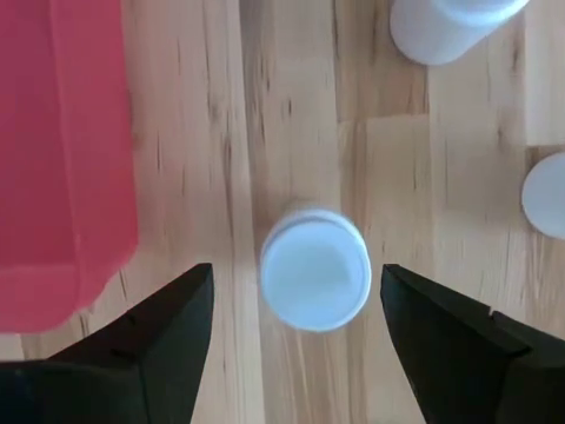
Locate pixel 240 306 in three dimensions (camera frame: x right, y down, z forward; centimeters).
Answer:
(-2.2, 4.9, 19.7)

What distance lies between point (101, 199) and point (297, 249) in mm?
87

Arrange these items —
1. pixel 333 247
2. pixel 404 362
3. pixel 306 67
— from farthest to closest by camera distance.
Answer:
pixel 306 67, pixel 333 247, pixel 404 362

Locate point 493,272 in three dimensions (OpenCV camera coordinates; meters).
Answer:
(0.103, 0.030, 0.191)

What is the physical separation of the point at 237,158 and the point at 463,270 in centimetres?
12.4

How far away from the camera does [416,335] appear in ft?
0.288

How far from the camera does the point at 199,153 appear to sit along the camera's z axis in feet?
0.626

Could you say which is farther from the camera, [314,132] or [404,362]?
[314,132]

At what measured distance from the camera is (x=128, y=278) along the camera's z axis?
0.648ft

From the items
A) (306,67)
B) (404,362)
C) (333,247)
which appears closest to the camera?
(404,362)

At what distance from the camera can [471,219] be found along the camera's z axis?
189 mm

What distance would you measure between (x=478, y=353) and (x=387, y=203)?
0.127 metres

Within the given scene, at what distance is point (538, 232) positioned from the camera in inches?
7.42

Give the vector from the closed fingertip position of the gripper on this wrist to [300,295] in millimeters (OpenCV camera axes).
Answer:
(0, 8, 13)

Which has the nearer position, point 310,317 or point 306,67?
point 310,317

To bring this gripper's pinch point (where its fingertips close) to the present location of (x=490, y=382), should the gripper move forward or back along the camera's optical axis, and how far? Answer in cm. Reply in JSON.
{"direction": "back", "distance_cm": 4.5}

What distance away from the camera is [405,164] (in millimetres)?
188

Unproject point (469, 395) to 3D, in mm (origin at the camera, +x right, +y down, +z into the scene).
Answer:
(33, 33, 70)

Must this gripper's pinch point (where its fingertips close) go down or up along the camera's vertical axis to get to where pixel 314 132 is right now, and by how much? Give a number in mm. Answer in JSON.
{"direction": "up", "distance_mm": 57}

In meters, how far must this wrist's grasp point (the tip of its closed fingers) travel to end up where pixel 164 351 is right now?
0.050

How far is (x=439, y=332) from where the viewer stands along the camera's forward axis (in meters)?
0.078

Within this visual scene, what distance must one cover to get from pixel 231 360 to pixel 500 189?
0.521ft

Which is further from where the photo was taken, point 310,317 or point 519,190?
point 519,190

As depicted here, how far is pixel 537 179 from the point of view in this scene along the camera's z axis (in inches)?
7.01

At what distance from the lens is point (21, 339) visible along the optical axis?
0.202 m

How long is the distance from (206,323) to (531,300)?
0.171m

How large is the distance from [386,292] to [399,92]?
11.6 centimetres
